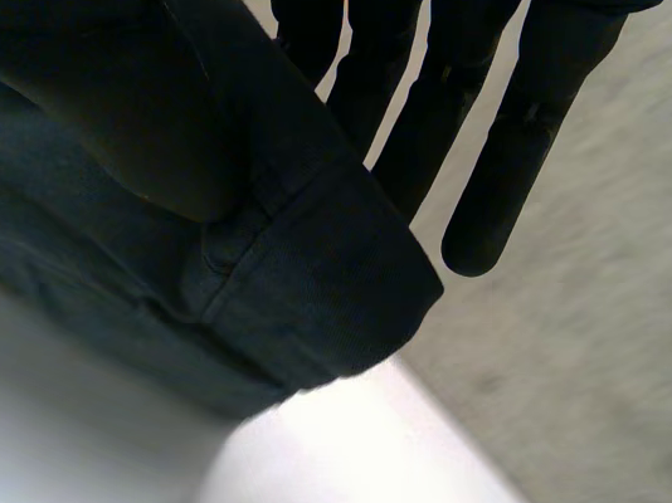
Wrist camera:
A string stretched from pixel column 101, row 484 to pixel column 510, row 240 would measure 51.8cm.
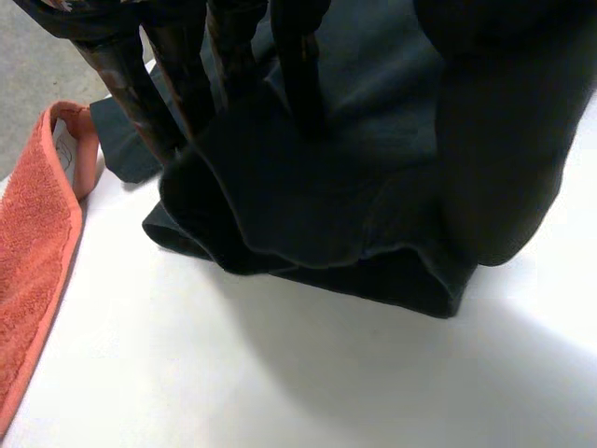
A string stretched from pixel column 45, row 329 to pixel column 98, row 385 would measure 6.1cm.
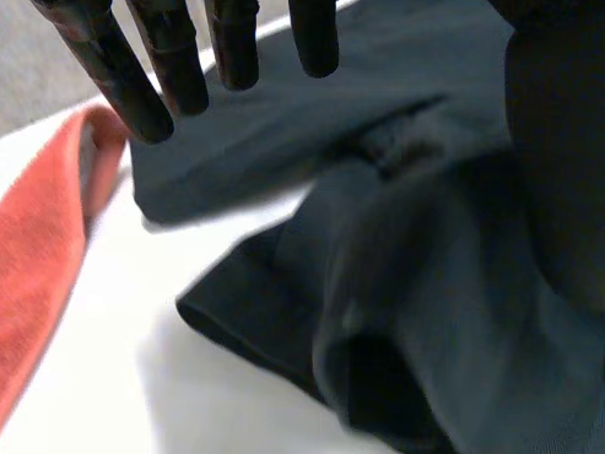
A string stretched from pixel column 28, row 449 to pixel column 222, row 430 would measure 7.7cm.
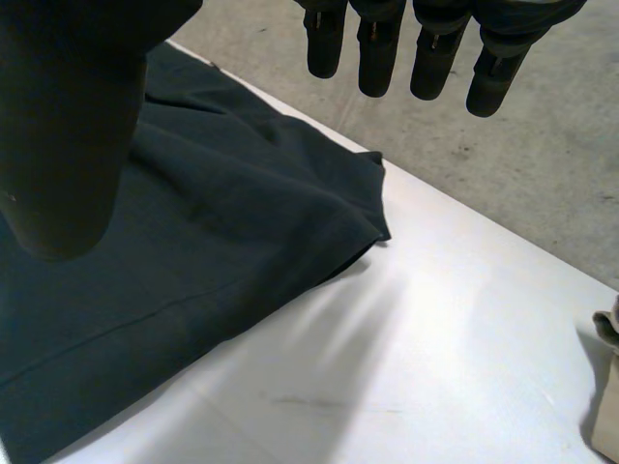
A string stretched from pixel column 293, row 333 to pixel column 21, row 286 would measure 15.4cm.
